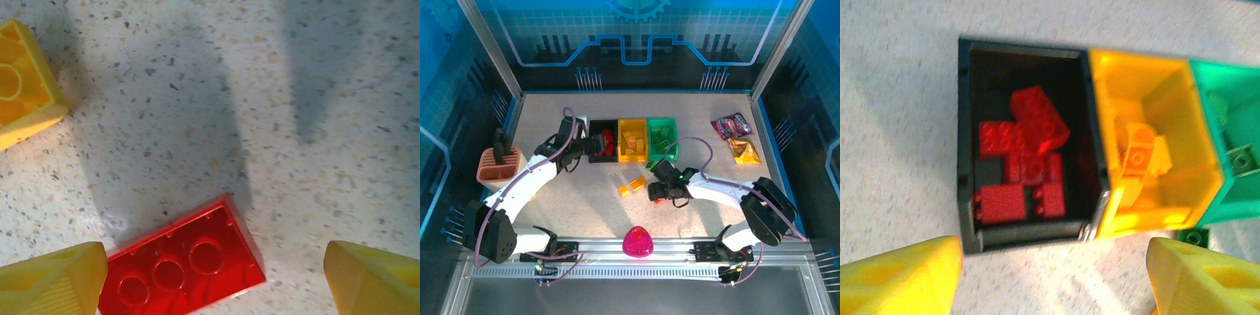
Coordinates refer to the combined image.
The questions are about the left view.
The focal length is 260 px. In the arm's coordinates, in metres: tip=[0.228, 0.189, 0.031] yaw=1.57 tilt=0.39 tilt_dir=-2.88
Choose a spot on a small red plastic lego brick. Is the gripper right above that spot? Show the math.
Small red plastic lego brick: at (187, 266)
Where the gripper would land: (215, 253)
Offset right in the image ≈ -0.011 m
Offset up in the image ≈ -0.005 m
Image right, in the arm's axes = (cos(yaw), sin(yaw)) = (cos(1.57), sin(1.57)) = (0.001, 1.000)
Image up, in the arm's axes = (-sin(yaw), cos(yaw)) = (-1.000, 0.001)
Move = offset right × image right + offset up × image up = -0.011 × (0.001, 1.000) + (-0.005) × (-1.000, 0.001) = (0.005, -0.011) m
New position = tip + move = (0.228, 0.189) + (0.005, -0.011) = (0.233, 0.178) m
Length of the move = √(0.005² + (-0.011)²) = 0.012 m
Lined up (within 0.02 m)? 0.012 < 0.02, so yes
